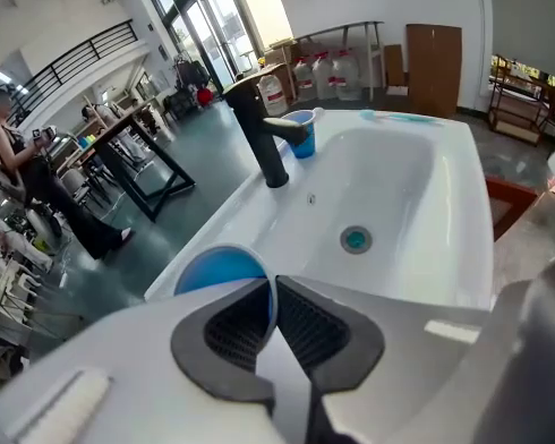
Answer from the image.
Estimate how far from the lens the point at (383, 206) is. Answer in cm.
32.3 centimeters
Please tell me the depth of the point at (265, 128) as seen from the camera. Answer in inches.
7.8 inches
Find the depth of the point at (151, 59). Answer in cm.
281.9 centimeters
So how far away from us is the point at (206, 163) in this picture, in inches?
60.9 inches
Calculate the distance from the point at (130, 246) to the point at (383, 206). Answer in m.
1.622 meters
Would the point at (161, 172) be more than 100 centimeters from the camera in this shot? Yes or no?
Yes
